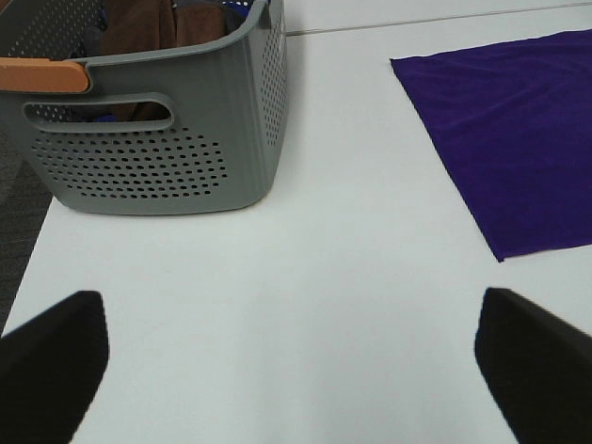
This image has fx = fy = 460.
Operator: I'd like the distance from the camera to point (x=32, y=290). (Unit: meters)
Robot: 0.434
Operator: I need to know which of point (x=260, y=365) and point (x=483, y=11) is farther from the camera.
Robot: point (x=483, y=11)
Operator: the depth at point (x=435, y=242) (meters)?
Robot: 0.428
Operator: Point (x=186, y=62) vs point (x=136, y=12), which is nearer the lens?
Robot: point (x=186, y=62)
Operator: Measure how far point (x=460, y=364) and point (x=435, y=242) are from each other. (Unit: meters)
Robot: 0.113
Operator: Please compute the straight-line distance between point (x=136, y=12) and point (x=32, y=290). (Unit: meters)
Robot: 0.327
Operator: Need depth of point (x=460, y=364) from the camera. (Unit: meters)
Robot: 0.358
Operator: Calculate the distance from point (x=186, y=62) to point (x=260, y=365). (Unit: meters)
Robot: 0.236
